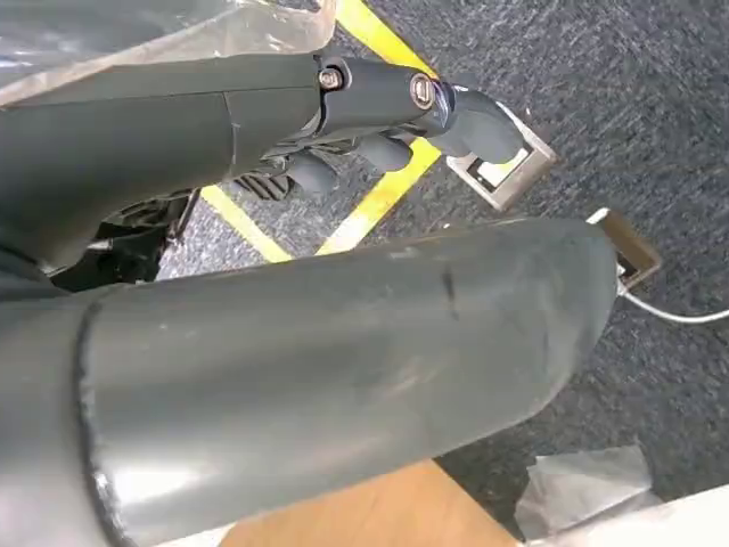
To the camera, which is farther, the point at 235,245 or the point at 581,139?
the point at 235,245

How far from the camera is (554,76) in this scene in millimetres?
660

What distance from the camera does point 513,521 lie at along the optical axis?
1.12 meters

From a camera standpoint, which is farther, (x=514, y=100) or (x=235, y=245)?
(x=235, y=245)

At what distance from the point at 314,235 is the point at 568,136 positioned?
19.47 inches

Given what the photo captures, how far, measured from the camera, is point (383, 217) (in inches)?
34.75

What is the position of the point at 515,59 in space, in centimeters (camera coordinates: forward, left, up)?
(67.1, -20.7, 29.3)

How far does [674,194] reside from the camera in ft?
2.18

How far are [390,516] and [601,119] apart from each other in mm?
816

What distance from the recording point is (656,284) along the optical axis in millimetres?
733

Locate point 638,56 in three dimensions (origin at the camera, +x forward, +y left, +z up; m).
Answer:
(0.609, -0.344, 0.273)

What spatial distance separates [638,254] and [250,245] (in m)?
0.73

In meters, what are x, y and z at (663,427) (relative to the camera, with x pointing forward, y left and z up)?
(0.847, -0.525, -0.271)

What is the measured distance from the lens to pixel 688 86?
0.60 m

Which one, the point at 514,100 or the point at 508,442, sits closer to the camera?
the point at 514,100

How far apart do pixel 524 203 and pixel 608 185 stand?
0.12 meters

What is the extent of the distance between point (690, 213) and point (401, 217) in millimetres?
434

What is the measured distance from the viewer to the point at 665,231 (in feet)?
2.27

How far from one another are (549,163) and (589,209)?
0.09 meters

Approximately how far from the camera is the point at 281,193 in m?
0.94

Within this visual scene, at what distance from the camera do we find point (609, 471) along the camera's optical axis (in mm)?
921
